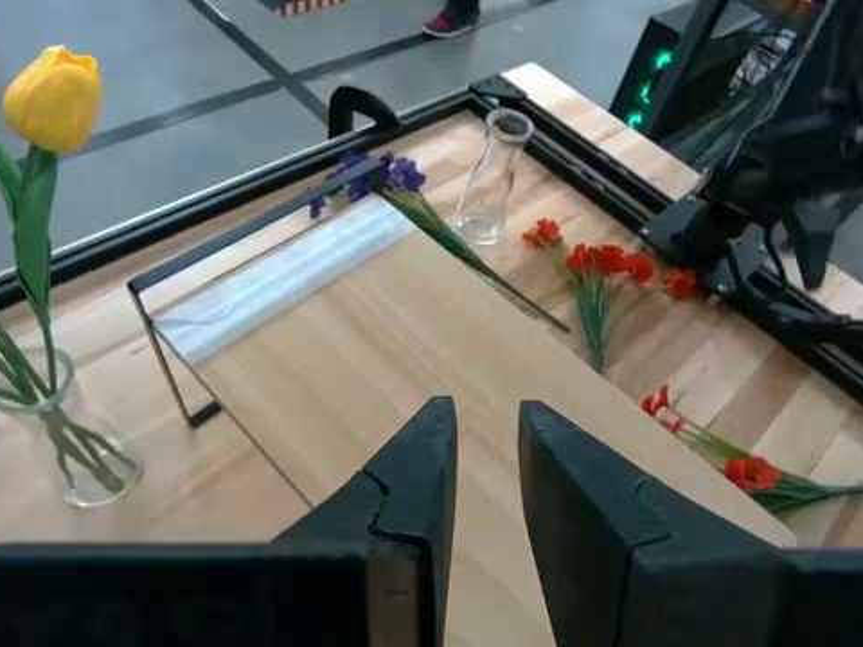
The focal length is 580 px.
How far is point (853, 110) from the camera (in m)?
0.398
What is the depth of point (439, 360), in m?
0.384
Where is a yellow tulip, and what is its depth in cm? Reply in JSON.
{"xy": [51, 105], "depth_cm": 24.8}
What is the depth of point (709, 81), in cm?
191.7
